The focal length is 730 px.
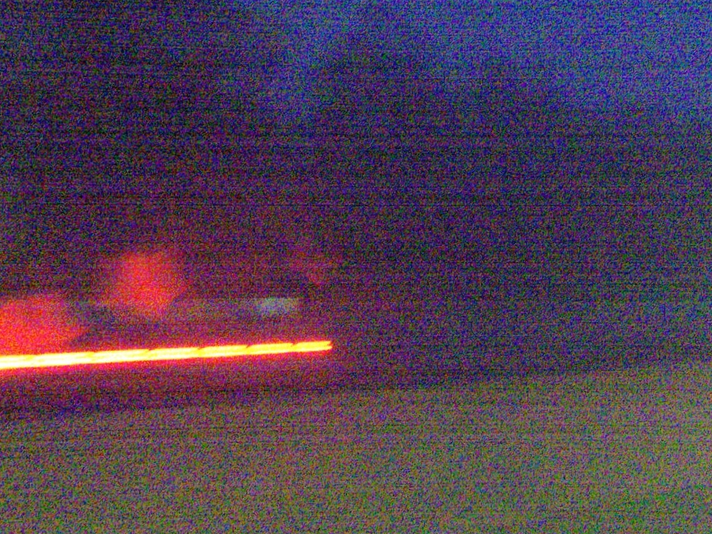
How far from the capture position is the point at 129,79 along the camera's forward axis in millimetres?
45072

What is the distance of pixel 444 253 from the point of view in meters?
38.8

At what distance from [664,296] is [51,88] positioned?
120ft

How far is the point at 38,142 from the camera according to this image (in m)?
45.3

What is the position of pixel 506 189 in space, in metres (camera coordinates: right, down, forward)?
(9.87, -4.84, 46.87)

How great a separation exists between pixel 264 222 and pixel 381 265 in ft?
20.2

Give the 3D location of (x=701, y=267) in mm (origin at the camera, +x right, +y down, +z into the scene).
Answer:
(22345, 23, 44570)

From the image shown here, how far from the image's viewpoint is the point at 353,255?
121 feet

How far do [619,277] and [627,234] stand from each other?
148 inches

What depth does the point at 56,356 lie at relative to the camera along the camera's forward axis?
21.5 ft

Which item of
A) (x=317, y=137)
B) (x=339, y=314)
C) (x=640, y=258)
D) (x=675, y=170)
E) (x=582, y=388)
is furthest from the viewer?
(x=317, y=137)

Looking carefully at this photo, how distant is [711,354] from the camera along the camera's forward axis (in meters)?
4.40

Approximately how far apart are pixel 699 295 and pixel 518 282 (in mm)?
12249

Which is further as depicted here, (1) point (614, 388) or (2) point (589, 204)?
(2) point (589, 204)

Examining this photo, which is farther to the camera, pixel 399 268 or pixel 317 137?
pixel 317 137

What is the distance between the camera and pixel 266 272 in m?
34.7

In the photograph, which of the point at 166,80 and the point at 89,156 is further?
the point at 166,80

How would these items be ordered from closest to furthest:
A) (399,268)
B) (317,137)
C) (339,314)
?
(339,314)
(399,268)
(317,137)

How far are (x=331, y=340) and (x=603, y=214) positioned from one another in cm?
3965

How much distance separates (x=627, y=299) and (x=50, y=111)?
33905 millimetres

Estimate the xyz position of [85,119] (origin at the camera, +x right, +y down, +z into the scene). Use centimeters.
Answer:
(-1411, -760, 4210)

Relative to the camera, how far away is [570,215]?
42.7 m

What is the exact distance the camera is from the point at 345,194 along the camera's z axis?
3708cm
